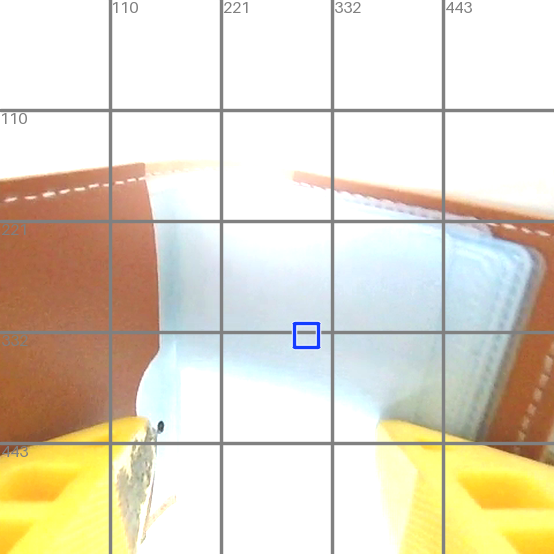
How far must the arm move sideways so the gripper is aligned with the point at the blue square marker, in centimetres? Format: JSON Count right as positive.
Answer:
{"right_cm": 0.9}
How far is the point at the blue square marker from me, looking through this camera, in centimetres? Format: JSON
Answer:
{"answer_cm": 9.9}
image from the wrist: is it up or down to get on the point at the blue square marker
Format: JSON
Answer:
{"answer": "up"}
